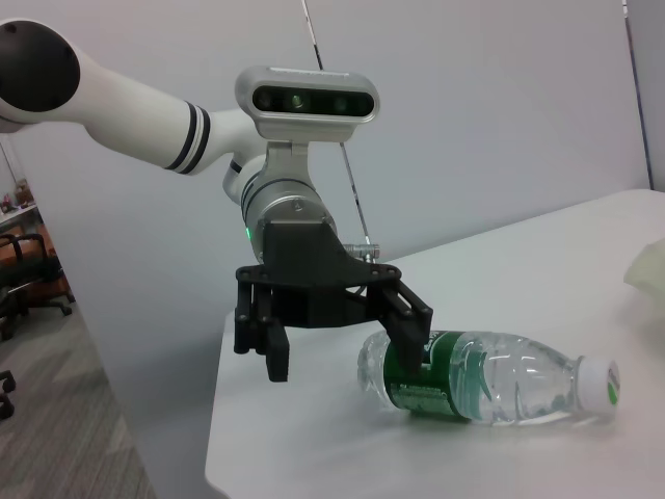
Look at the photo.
Input: Report the depth difference of the surface at x=34, y=362 with respect to the bottle near x=488, y=378.
Options: 3.0 m | 1.6 m
Output: 3.0 m
Input: In the actual world, the bottle near x=488, y=378 is how far from the surface at x=244, y=421? Round it.
Output: 0.2 m
Input: How far does the camera sit from the surface at x=82, y=460?
Options: 2.2 m | 1.2 m
Output: 2.2 m
Input: What's the depth to the surface at x=29, y=453?
Options: 2.3 m | 3.8 m
Output: 2.3 m
Input: Distance of the surface at x=244, y=421 from the lens?
Options: 0.3 m | 0.5 m
Output: 0.5 m
